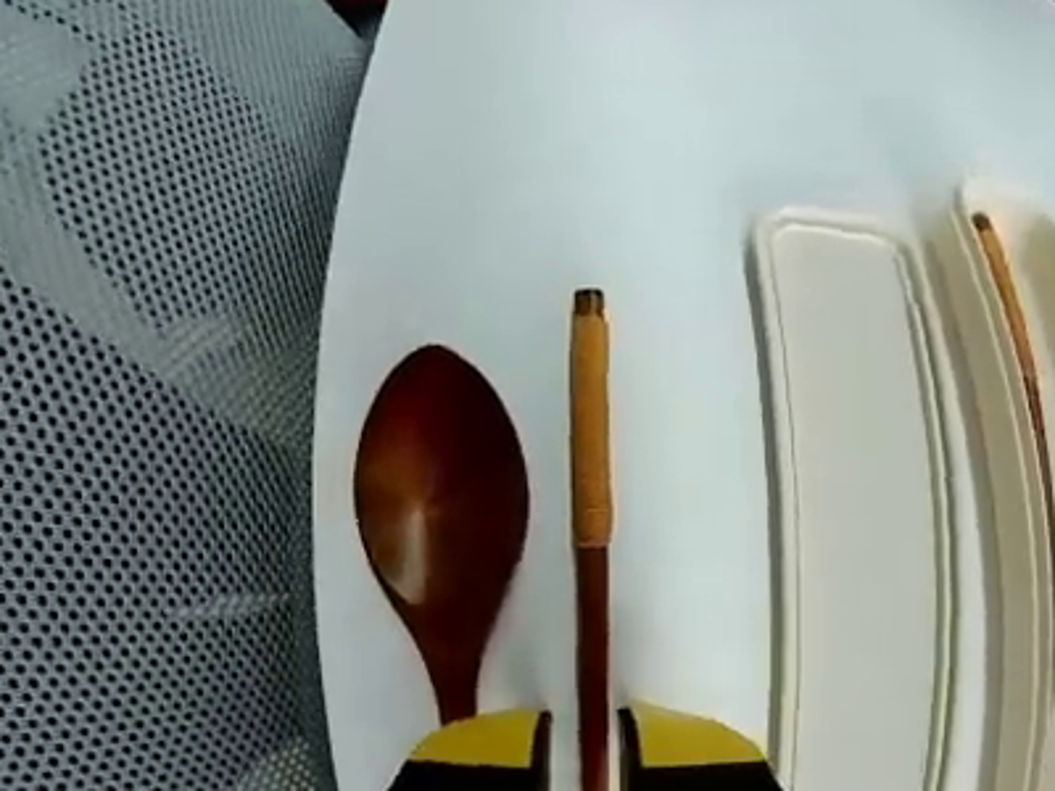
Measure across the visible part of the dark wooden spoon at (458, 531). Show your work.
Real span ≈ 3.7 cm
Edges: (365, 543), (525, 523)
Span in pixels = √((525 - 365)² + (543 - 523)²) = 161 px
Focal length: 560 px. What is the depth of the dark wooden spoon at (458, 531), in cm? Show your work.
Depth = focal length · real span / span in pixels = 560 · 3.7 / 161 = 12.9 cm
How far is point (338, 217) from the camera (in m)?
0.148
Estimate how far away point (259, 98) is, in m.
0.128
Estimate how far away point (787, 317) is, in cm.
14.2
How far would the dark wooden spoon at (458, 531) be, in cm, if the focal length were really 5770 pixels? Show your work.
Depth = focal length · real span / span in pixels = 5770 · 3.7 / 161 = 132.6 cm
